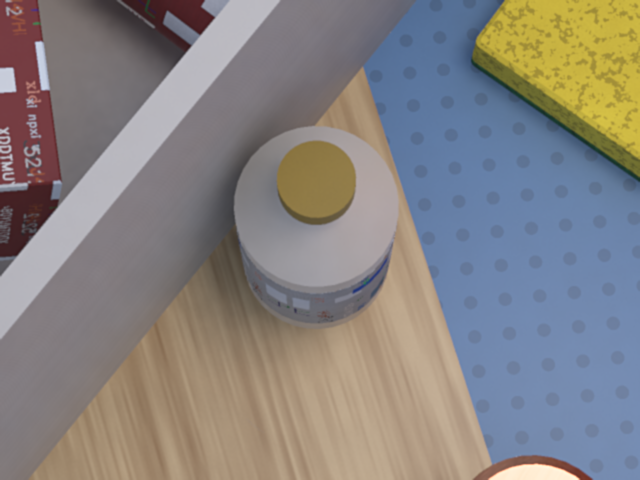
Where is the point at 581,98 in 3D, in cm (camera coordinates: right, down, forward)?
(11.5, -6.2, 86.7)

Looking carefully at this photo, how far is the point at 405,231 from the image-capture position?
2.911 ft

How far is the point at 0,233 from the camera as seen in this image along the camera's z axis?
2.512ft

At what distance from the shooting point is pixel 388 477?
0.864 meters

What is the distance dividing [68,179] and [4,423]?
173 millimetres

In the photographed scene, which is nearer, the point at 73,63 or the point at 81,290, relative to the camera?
the point at 81,290

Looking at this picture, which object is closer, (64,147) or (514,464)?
(514,464)

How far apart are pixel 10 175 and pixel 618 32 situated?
29.5 centimetres

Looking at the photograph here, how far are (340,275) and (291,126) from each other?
0.100m

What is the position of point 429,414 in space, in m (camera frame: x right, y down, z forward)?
(0.048, 0.077, 0.870)

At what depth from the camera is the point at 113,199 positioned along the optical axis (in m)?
0.665

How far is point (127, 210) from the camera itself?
69.0 cm

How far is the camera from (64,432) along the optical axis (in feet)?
2.836

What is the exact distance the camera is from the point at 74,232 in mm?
662

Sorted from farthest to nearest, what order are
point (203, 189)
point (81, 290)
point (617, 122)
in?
point (617, 122)
point (203, 189)
point (81, 290)

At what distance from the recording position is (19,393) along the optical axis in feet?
2.409

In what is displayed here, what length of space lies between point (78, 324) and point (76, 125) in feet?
0.571
